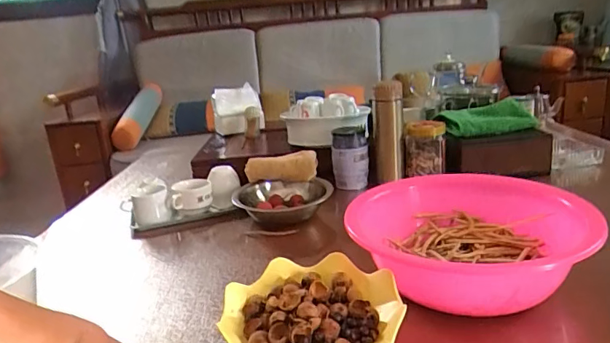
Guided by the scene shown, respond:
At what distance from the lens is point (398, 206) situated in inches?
29.07

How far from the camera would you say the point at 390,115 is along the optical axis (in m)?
1.055

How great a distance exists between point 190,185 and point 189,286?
30.7cm

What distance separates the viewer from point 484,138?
102.2 centimetres

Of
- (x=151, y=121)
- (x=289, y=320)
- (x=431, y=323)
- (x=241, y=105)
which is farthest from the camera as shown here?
(x=151, y=121)

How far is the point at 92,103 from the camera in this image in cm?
219.0

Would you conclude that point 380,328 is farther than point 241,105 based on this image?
No

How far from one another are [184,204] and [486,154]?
679 millimetres

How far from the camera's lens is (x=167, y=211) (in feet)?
3.022

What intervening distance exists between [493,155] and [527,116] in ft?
0.498

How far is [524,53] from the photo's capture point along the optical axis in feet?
8.403

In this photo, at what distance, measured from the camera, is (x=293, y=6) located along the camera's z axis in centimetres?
243.8

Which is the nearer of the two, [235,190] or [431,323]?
[431,323]

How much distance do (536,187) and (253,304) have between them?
1.513 feet

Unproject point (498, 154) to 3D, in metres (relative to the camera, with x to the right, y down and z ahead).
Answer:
(0.444, -0.038, 1.037)

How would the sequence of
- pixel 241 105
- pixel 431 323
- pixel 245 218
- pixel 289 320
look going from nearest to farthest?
pixel 289 320
pixel 431 323
pixel 245 218
pixel 241 105

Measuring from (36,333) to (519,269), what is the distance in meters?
0.429

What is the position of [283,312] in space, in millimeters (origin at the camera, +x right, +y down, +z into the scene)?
(-24, 152, 495)

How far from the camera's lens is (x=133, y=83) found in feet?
8.548

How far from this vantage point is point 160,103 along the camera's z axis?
251.8cm

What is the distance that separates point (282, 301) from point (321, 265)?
0.327 ft

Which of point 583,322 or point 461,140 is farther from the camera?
point 461,140

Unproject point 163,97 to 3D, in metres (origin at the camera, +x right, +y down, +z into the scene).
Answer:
(-0.770, -0.401, 2.489)
